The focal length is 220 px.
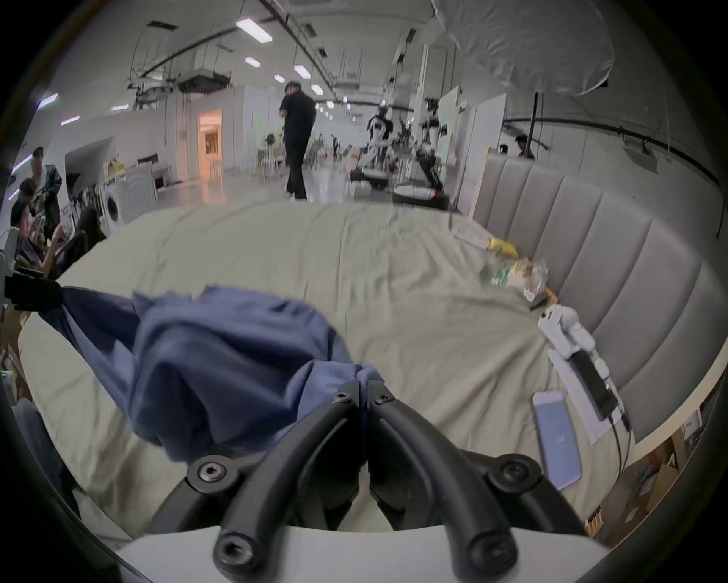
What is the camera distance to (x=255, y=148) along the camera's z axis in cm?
505.8

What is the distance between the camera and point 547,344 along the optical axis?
329 millimetres

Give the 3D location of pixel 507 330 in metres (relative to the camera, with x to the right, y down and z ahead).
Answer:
(0.279, 0.076, 0.354)

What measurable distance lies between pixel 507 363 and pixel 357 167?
13.412 ft

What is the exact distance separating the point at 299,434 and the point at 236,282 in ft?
1.34

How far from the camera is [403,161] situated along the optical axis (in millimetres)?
3696

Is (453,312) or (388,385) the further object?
(453,312)

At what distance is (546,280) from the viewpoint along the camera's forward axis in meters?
0.45

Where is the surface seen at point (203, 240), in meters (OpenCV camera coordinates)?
(-0.496, -0.158, 0.531)

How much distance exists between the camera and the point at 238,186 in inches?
149.85

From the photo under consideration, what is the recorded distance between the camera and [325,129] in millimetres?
5112

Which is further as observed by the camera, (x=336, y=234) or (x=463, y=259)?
(x=336, y=234)

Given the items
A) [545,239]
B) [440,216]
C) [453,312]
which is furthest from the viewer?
[440,216]

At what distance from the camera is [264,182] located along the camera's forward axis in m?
4.04

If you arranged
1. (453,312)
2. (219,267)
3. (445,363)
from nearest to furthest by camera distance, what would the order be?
(445,363), (453,312), (219,267)

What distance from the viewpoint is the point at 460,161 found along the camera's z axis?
2874 mm

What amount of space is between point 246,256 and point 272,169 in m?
5.15

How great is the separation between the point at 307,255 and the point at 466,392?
430mm

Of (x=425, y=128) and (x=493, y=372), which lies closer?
(x=493, y=372)

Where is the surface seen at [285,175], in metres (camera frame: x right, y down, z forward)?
(-1.965, -2.911, 4.664)

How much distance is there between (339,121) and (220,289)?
264.76 inches

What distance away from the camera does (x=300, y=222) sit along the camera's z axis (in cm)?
67.0

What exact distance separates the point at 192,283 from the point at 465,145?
377.7 centimetres
